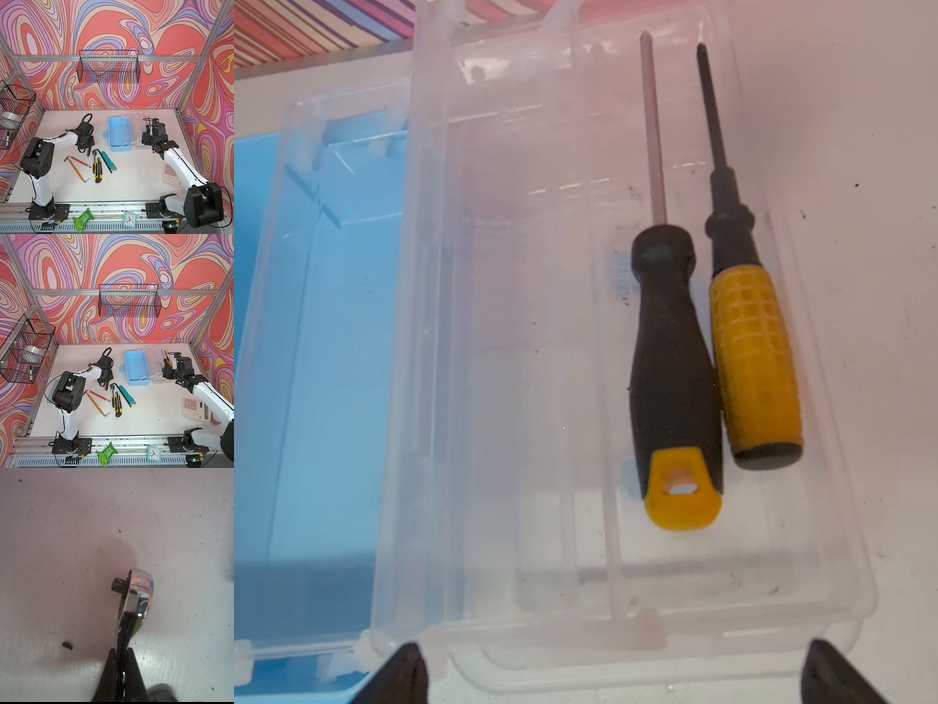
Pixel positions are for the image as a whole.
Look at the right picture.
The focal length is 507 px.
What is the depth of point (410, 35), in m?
0.427
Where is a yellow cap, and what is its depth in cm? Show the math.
Pixel: (683, 508)
Endpoints: (683, 447), (683, 530)
Size in the image = 530 - 447 = 83 px
Actual size ≈ 2.1 cm
Distance = focal length · actual size / size in the image = 507 · 2.1 / 83 = 12.8 cm
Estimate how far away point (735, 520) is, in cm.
25.0
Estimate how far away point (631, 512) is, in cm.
25.9
